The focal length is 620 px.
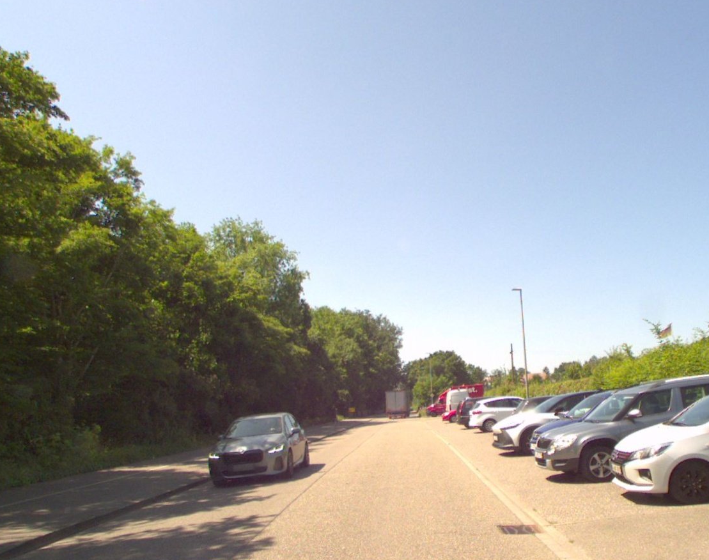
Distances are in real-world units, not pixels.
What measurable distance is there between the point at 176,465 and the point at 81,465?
2635 millimetres

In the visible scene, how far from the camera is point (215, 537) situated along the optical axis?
7350 millimetres

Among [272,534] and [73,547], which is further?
[73,547]

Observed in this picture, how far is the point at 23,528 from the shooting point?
8.84m

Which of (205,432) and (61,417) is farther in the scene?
(205,432)

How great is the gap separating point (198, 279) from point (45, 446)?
53.1 feet

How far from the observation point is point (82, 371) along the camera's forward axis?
23133mm

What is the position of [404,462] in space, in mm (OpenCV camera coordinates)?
(1336, 4776, 15918)

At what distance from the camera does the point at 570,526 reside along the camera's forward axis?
6.95 metres

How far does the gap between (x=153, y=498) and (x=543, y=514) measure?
7.89 meters

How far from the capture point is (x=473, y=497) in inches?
376

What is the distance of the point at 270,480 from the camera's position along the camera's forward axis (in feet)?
44.6

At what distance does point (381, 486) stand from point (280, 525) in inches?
151

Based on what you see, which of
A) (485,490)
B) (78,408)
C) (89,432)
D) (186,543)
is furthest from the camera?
(78,408)

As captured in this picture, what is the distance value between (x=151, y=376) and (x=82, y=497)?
1614 cm

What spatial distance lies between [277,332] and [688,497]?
3926 cm

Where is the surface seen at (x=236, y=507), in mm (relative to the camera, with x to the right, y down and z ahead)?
(-1908, 3626, 9761)

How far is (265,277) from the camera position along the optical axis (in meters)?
59.8

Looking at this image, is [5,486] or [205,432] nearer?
[5,486]

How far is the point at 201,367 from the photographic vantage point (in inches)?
1294

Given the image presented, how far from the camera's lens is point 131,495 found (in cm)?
1226

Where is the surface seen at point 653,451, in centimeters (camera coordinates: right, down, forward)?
(403, 224, 780)

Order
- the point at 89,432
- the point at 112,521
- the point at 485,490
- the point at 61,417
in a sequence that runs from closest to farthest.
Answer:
the point at 112,521, the point at 485,490, the point at 89,432, the point at 61,417
